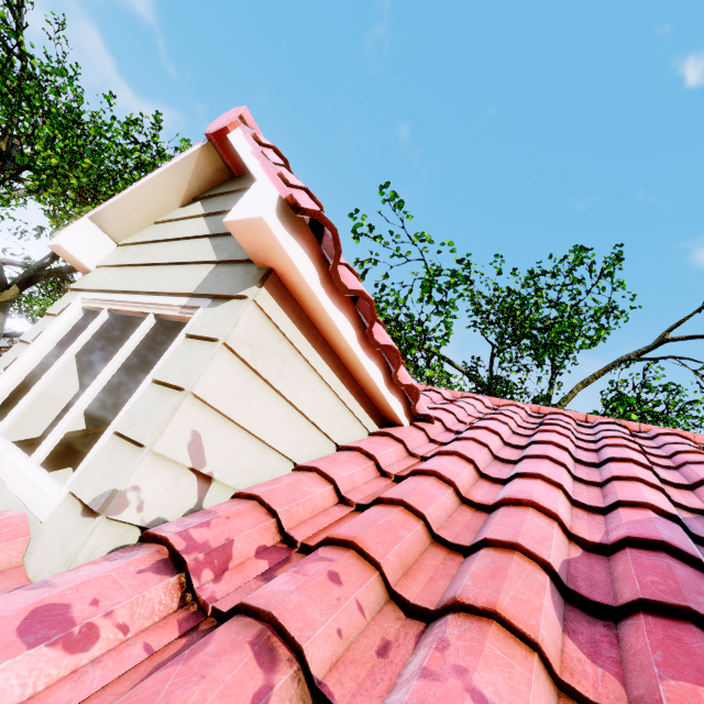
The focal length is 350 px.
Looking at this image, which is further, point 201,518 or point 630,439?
point 630,439

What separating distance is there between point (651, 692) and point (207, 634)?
1179mm

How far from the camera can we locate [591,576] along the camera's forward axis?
1392 mm

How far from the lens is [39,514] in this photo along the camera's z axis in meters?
1.35

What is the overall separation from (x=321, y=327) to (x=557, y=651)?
163 cm

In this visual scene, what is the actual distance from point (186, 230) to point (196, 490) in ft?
5.95

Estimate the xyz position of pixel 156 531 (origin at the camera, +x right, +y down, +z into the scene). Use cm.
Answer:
(-72, 66, 129)

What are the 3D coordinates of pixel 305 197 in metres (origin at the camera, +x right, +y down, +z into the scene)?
(-0.22, -0.72, 1.65)

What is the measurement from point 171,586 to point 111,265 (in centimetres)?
247

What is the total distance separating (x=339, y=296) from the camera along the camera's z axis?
76.7 inches

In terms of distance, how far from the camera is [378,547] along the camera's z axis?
1328 millimetres

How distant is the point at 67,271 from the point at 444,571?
430 inches

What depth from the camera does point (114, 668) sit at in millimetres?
893

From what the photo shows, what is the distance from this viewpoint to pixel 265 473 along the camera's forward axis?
185 cm

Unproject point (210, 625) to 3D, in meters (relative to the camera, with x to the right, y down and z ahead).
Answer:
(-0.42, 0.82, 1.06)

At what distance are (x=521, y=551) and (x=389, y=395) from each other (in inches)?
54.2

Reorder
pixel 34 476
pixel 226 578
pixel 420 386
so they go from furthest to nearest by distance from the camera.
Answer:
1. pixel 420 386
2. pixel 34 476
3. pixel 226 578

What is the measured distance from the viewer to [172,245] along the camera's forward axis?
244 cm

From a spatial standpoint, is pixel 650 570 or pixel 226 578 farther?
pixel 650 570

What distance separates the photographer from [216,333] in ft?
5.11

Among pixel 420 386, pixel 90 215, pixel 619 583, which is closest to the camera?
pixel 619 583

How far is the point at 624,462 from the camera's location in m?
2.53

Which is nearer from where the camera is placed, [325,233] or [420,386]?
[325,233]
